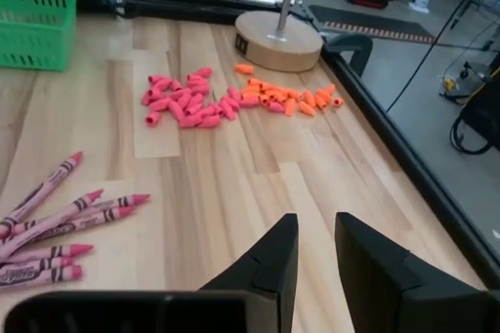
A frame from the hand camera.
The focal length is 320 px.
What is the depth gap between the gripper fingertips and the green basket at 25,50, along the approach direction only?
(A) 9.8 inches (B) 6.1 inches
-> A
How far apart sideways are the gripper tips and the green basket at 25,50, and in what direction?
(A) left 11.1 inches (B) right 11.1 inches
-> A
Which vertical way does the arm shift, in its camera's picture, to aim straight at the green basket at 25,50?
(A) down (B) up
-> B
